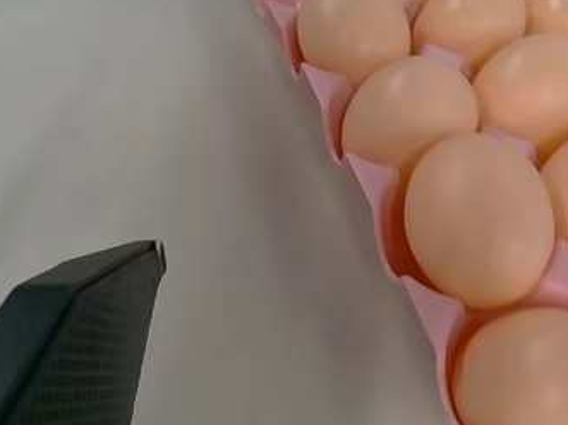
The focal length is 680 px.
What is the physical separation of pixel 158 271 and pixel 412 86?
12.7cm

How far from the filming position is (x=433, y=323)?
0.170 metres

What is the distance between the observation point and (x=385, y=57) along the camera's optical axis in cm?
23.5

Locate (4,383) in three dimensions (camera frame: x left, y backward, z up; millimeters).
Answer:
(25, -65, -15)

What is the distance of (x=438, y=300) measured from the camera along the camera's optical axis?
173 mm

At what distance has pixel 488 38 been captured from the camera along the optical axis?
0.795 ft

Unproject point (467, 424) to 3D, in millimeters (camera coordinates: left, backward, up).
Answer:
(-45, -163, -52)

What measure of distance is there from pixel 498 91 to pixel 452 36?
0.037 meters

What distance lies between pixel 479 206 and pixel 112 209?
4.76 inches

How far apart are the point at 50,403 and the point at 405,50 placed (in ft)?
0.665

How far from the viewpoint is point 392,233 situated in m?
0.194

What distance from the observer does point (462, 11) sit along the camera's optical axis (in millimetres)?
245

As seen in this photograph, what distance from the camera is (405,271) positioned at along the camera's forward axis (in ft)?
0.624

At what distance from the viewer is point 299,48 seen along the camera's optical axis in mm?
255

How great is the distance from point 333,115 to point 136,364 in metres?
0.146

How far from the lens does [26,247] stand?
21.8cm

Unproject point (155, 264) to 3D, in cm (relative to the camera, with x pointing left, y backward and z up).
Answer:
(1.9, -10.3, -0.8)
